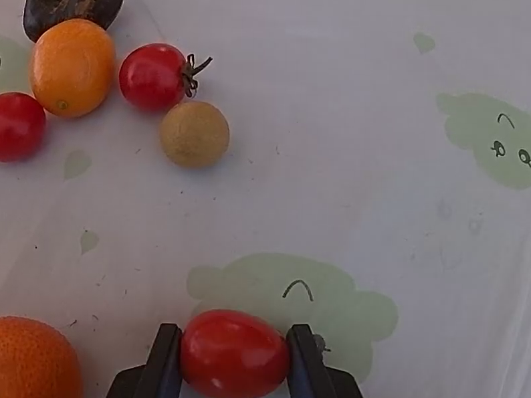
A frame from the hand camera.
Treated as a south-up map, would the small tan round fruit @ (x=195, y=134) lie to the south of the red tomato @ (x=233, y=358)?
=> yes
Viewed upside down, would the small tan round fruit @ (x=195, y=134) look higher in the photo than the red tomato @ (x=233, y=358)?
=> no
